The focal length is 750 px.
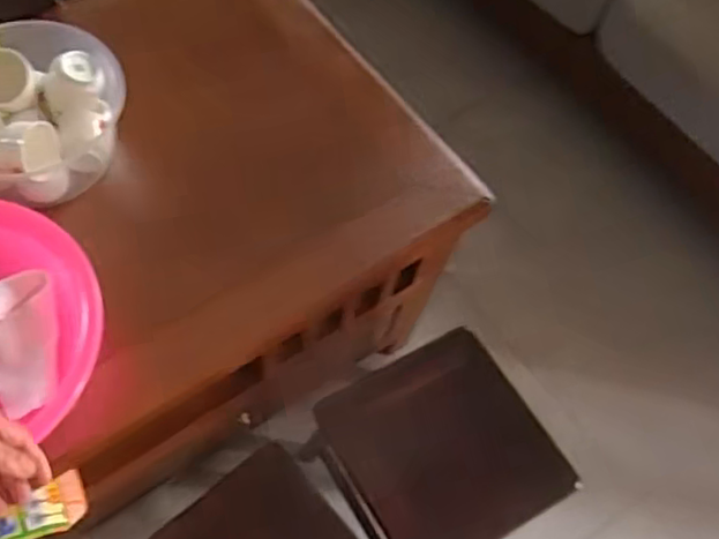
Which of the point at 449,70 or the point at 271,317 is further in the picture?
the point at 449,70

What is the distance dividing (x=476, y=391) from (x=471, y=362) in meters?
0.043

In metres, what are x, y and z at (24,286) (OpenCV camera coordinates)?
(-0.368, 0.019, 0.785)

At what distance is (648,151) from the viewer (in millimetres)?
1630

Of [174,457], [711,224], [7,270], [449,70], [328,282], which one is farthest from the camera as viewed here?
[449,70]

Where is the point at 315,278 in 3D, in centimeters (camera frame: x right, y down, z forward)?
(-5.3, 1.1, 88.4)

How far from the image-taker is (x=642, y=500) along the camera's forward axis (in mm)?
1363

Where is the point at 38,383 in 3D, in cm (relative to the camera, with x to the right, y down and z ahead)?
(-34.1, 12.2, 76.1)

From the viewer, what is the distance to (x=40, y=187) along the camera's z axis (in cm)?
85.3

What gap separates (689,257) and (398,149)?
83.5cm

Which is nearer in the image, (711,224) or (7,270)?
(7,270)

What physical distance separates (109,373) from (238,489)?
0.896ft

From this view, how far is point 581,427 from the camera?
57.21 inches

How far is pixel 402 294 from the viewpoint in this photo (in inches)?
43.64

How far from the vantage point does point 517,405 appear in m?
1.099

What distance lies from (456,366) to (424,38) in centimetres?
106.7

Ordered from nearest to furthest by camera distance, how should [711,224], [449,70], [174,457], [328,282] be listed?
1. [328,282]
2. [174,457]
3. [711,224]
4. [449,70]

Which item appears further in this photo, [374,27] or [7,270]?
[374,27]

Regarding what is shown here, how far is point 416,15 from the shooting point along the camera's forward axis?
1940 mm

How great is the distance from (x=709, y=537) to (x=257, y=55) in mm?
1090

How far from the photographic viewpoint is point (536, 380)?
1.500m

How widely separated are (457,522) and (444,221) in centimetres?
42.0

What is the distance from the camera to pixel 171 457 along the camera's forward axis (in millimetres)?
1041
